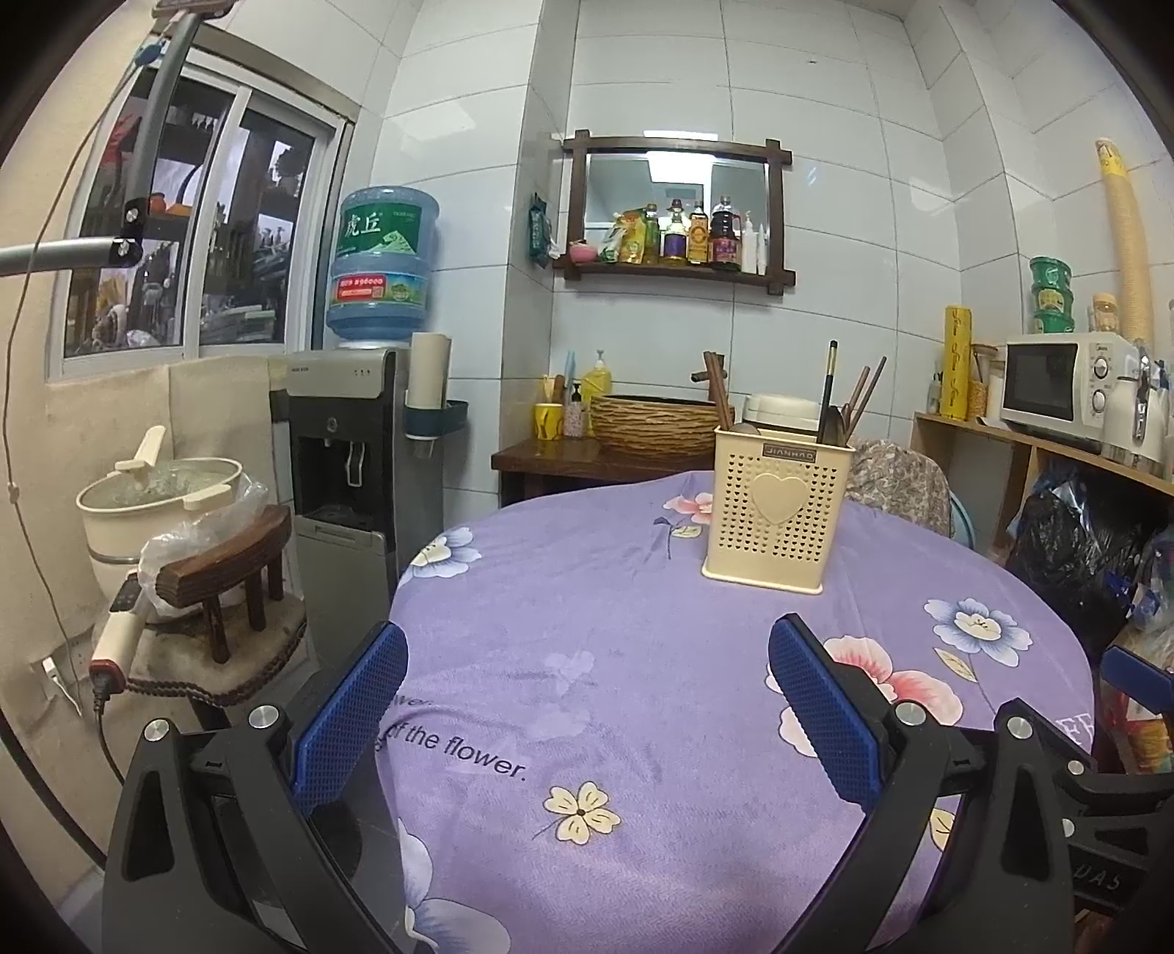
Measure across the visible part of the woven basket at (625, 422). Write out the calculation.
Physical span ≈ 13.6 cm
Edges: (652, 455), (654, 397)
Apparent span = √((654 − 652)² + (455 − 397)²) = 58 px
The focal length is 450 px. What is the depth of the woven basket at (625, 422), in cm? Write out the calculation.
Distance = focal length × physical span ÷ apparent span = 450 × 13.6 ÷ 58 = 105.5 cm
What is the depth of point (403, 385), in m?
0.912
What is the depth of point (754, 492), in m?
0.420
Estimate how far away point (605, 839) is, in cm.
16.7
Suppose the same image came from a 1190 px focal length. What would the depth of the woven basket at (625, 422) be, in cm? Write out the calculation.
Distance = focal length × physical span ÷ apparent span = 1190 × 13.6 ÷ 58 = 279.0 cm
